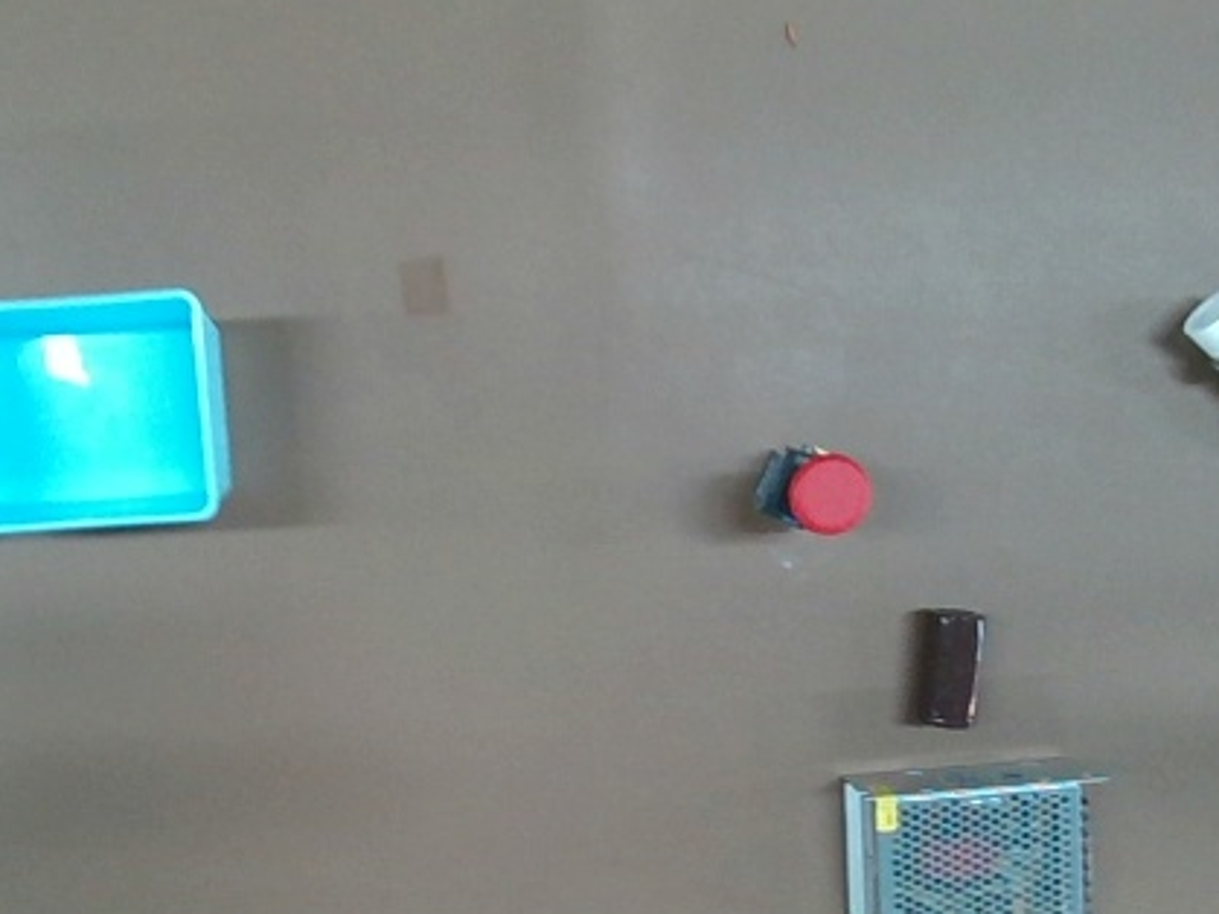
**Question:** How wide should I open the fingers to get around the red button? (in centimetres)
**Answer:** ~3.9 cm

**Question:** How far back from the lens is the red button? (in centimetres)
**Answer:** ~52.8 cm

